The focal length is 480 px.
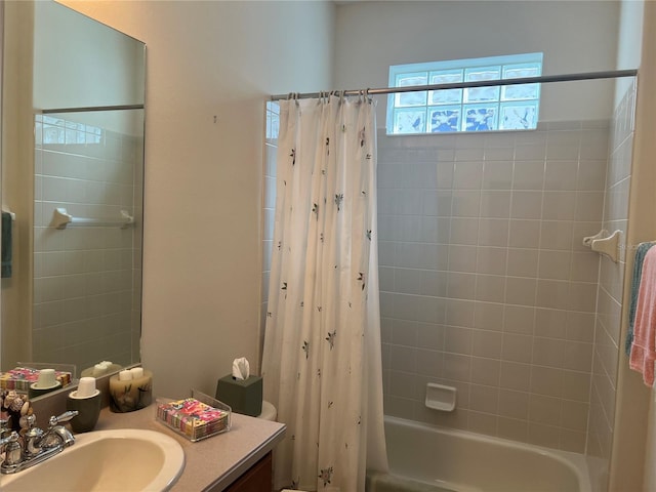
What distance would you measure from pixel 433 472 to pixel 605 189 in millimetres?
1813

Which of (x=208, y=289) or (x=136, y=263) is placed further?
(x=208, y=289)

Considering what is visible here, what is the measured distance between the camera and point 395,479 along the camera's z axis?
214 cm

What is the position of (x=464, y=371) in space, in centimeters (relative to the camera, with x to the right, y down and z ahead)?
(79, 73, 276)

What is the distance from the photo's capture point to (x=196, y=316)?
1.88 metres

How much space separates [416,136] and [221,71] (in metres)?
1.28

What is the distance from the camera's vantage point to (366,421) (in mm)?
2072

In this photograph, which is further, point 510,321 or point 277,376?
point 510,321

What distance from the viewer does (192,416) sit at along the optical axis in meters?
1.35

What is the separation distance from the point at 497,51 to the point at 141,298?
2.32 metres

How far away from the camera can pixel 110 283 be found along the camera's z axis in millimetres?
1524

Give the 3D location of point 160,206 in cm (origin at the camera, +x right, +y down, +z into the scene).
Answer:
(-59, -14, 167)

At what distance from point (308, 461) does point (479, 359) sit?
3.83 feet

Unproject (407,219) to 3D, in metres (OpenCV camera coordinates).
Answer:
(0.47, -0.16, 2.84)

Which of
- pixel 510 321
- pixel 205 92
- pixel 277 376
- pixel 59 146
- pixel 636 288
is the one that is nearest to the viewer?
pixel 59 146

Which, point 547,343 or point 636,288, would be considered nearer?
point 636,288

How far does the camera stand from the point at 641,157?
5.74ft

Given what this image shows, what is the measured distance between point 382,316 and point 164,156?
172cm

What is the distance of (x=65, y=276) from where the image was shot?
137 centimetres

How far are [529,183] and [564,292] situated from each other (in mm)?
612

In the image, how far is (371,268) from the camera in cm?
208

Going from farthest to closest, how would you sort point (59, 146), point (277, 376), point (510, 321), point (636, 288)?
point (510, 321) > point (277, 376) > point (636, 288) > point (59, 146)

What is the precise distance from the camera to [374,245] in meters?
2.06
